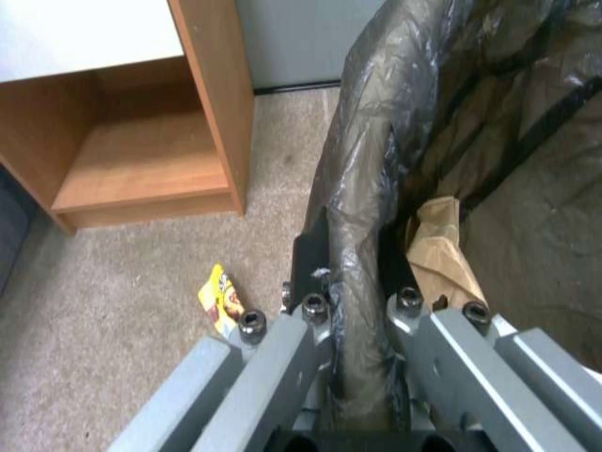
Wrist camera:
Given the spot at pixel x=324, y=91 and the spot at pixel x=214, y=100, return the one farther from the camera.
the spot at pixel x=324, y=91
Which object has the greater depth, the spot at pixel x=341, y=35 or the spot at pixel x=82, y=423?
the spot at pixel x=341, y=35
Which is the closer of the two, the spot at pixel x=48, y=388 or the spot at pixel x=123, y=242?
the spot at pixel x=48, y=388
For this image, determine the depth of the spot at pixel x=59, y=228.
0.681 m
